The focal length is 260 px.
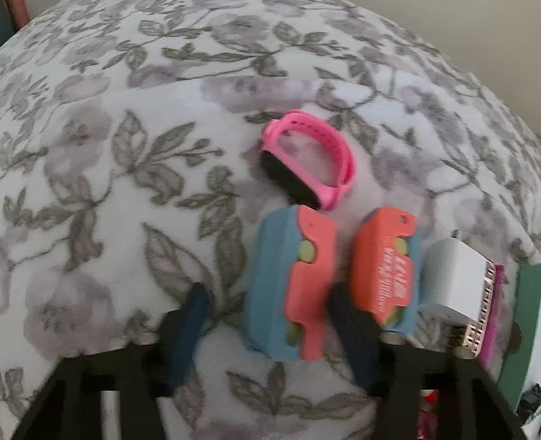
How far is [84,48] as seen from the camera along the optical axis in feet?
0.623

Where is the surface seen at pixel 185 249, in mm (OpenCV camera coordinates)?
(-45, 15, 132)

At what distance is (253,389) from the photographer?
111mm

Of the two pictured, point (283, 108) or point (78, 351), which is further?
point (283, 108)

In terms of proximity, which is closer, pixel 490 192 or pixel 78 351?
pixel 78 351

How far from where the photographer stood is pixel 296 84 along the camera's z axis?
16.8cm

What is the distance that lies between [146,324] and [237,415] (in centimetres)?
6.6

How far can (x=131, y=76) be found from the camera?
0.175 meters

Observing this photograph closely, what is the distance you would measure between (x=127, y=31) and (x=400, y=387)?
1.156 ft

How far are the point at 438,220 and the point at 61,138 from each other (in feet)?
0.928

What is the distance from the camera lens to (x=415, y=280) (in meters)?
0.122

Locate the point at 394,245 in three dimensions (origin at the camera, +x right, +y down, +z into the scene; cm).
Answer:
(6.5, 1.3, 12.5)

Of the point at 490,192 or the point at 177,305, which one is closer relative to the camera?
the point at 177,305

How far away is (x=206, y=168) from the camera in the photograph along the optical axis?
0.492 ft

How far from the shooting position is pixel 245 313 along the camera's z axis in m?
0.113

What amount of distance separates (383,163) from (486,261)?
0.322 feet

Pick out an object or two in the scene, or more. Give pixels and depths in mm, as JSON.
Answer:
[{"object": "pink watch", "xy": [306, 158], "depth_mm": 161}]

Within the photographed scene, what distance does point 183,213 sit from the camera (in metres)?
0.139
